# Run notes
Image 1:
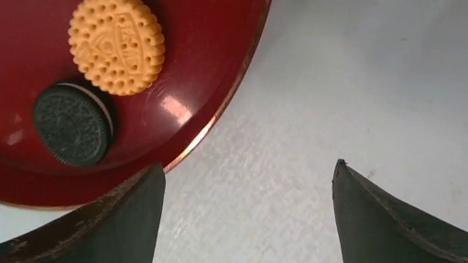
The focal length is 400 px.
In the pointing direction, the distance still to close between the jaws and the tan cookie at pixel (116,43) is 0.06 m.
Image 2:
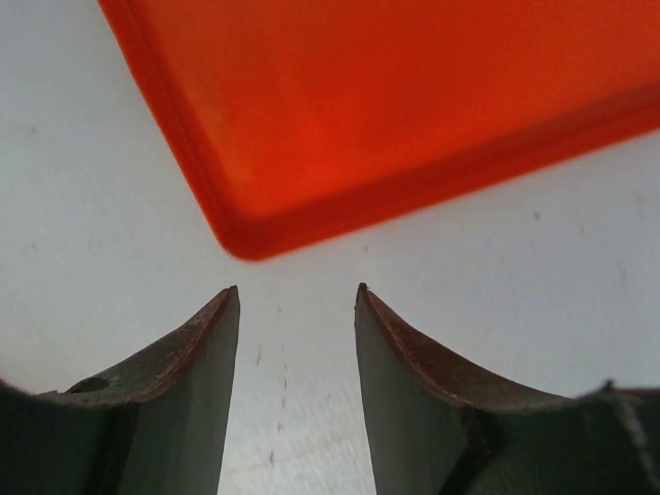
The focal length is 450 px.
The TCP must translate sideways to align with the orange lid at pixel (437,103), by 0.06 m right.
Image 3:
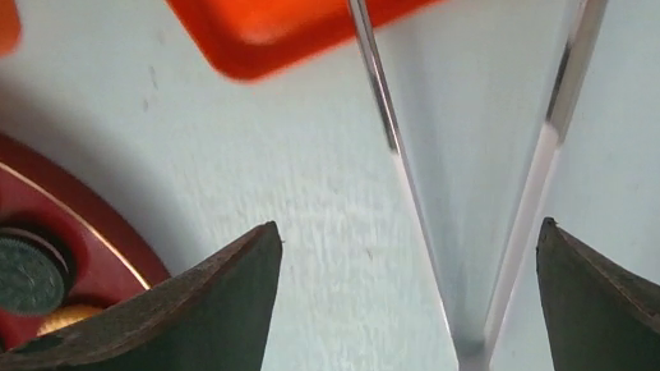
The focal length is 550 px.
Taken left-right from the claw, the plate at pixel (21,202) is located 0.18 m left.
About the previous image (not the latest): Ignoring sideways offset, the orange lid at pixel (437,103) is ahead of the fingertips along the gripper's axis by 0.07 m.
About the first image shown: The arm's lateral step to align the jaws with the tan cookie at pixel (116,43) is 0.06 m left.
